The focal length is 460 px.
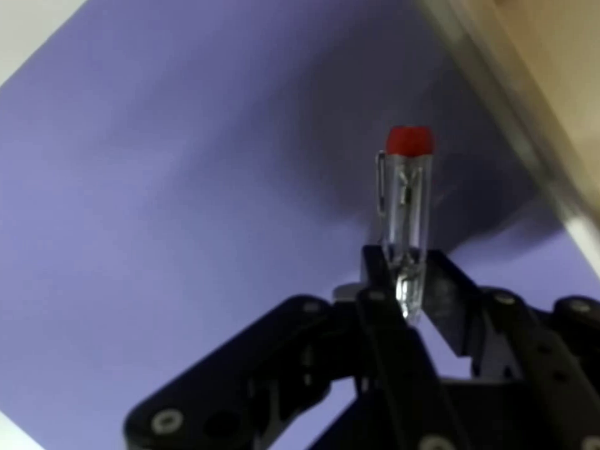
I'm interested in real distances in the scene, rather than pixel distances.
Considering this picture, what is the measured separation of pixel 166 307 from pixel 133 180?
57 millimetres

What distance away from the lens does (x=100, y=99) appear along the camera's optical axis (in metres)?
0.178

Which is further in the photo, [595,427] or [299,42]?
[299,42]

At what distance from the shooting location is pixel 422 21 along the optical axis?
6.12 inches

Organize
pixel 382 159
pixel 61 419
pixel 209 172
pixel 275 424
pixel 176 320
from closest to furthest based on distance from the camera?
pixel 275 424 → pixel 382 159 → pixel 209 172 → pixel 176 320 → pixel 61 419

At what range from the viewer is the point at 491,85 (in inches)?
6.27

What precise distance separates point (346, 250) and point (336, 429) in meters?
0.106

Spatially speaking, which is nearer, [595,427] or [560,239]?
[595,427]

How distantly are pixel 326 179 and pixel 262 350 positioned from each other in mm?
89

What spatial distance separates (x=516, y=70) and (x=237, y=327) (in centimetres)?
15.0

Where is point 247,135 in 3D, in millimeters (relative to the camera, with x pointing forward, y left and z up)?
(175, 20, 34)

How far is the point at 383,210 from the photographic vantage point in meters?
0.164

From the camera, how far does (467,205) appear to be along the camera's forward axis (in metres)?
0.173

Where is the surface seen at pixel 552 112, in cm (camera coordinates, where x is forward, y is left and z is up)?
(15.7, -8.9, 4.0)

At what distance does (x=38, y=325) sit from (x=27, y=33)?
124 mm

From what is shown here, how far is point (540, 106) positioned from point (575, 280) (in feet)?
0.237

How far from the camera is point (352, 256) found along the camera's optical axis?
185mm

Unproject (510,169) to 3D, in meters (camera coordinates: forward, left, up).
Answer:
(0.167, -0.079, 0.021)

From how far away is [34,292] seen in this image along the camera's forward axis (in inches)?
8.23

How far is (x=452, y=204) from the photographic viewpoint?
0.174 metres

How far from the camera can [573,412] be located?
75 millimetres

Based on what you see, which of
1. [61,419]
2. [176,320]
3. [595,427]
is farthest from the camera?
[61,419]

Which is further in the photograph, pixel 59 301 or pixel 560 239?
pixel 59 301
